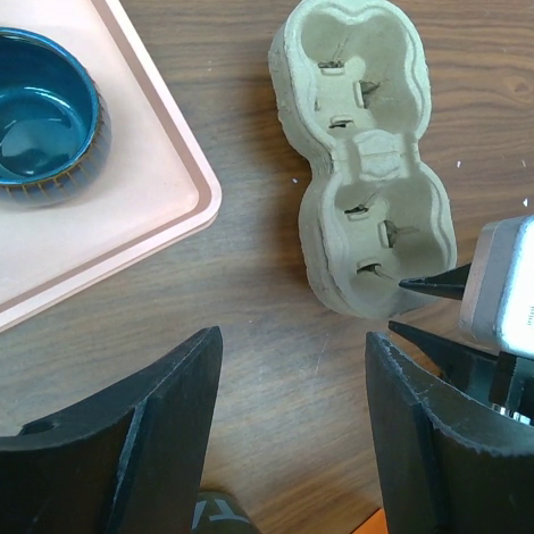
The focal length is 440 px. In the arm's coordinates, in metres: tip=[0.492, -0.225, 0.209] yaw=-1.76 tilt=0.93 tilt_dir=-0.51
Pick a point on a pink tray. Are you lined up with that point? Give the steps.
Pink tray: pixel (17, 260)
Going straight down, the gripper lands at: (201, 303)
Error right in the picture ≈ -0.111 m
Error up in the picture ≈ 0.029 m
Picture right, in the arm's axes = (cos(yaw), sin(yaw)) = (cos(-1.76), sin(-1.76)) = (-0.188, -0.982)
Picture up, in the arm's axes = (-sin(yaw), cos(yaw)) = (0.982, -0.188)
Move = error right · picture right + error up · picture up = -0.111 · (-0.188, -0.982) + 0.029 · (0.982, -0.188) = (0.049, 0.104) m
Target = tip + move = (0.492, -0.225) + (0.049, 0.104) = (0.541, -0.121) m
Distance to move = √(0.049² + 0.104²) = 0.115 m
Lined up (within 0.02 m)? 0.115 ≥ 0.02, so no
